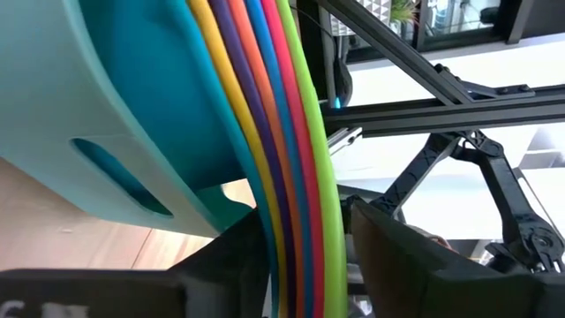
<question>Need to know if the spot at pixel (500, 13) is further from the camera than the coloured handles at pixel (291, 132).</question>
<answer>yep</answer>
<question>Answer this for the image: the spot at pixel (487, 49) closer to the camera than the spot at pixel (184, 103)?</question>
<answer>nope</answer>
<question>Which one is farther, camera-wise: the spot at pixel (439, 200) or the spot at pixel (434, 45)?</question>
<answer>the spot at pixel (434, 45)</answer>
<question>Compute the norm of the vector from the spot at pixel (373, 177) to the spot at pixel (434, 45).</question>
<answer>1.58 m</answer>
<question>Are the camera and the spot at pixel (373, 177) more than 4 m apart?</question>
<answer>nope</answer>
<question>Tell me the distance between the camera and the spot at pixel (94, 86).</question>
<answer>0.07 m</answer>
